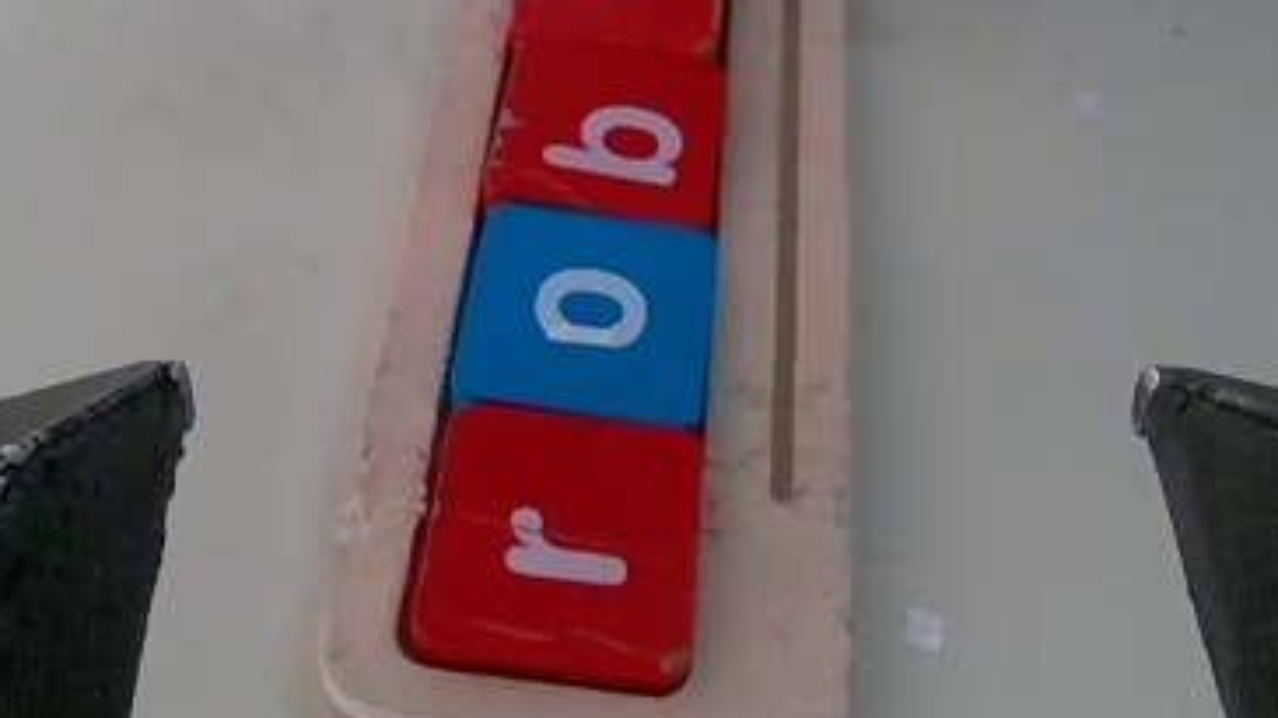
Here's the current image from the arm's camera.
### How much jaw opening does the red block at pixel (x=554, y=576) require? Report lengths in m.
0.032 metres

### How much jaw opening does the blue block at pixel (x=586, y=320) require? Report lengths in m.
0.032 metres

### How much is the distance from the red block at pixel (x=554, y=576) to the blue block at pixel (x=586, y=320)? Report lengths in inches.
1.4 inches

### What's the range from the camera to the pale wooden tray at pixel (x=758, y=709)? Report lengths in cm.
15.9 centimetres

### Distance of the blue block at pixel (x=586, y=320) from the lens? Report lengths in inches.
7.1 inches

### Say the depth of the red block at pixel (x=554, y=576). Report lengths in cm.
16.1 centimetres

